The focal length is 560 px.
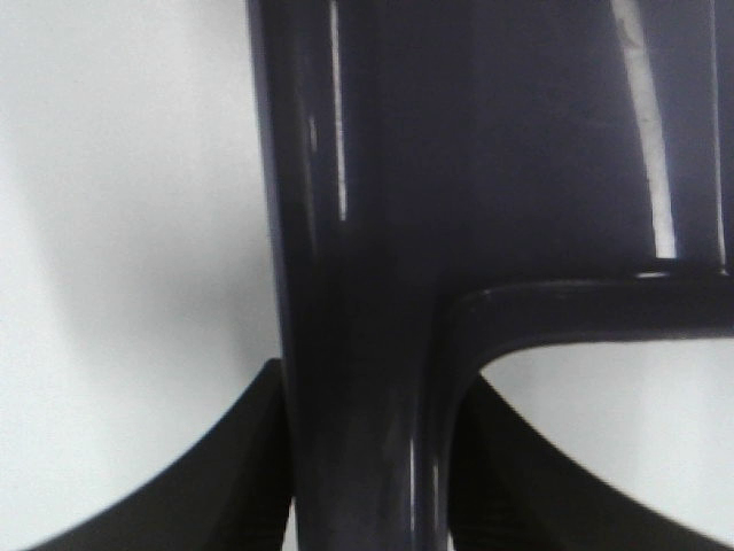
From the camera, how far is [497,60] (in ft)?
0.384

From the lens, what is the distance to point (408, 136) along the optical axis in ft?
0.401

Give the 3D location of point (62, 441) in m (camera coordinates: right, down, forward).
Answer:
(-0.086, 0.055, 0.163)

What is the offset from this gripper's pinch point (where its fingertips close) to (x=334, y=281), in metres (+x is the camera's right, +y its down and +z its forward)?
(-0.007, -0.024, 0.012)

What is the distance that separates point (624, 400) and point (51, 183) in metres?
0.156

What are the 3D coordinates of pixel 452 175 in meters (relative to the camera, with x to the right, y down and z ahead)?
(0.019, -0.017, 0.124)

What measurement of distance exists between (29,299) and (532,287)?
12.6 centimetres

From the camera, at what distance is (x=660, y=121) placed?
0.120 m

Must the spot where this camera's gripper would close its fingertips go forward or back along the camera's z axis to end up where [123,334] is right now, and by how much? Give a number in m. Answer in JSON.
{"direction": "forward", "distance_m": 0.029}

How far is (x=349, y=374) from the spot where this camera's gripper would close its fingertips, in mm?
17

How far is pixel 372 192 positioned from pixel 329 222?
0.039 ft

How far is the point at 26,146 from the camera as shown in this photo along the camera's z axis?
0.132 m

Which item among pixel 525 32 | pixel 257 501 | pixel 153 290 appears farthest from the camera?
pixel 153 290

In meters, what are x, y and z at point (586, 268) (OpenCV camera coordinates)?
(0.051, 0.004, 0.131)

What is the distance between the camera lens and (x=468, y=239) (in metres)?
0.129

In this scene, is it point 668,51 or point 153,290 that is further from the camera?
point 153,290

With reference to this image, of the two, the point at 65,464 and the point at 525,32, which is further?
the point at 65,464

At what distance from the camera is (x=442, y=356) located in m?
0.138

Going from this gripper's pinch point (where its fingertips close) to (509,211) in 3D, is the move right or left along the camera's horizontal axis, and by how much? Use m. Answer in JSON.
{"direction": "right", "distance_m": 0.032}

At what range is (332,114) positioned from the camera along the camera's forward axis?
0.399 feet

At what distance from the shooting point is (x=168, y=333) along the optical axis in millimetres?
149

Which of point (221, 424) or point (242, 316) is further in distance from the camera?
point (242, 316)

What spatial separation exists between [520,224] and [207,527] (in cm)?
9.1

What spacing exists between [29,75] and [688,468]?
0.197 meters

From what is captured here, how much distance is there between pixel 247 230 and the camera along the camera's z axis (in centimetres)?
13.8

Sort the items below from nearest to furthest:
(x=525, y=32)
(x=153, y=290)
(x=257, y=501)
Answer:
(x=257, y=501) < (x=525, y=32) < (x=153, y=290)

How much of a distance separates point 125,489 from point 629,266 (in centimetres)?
15.3
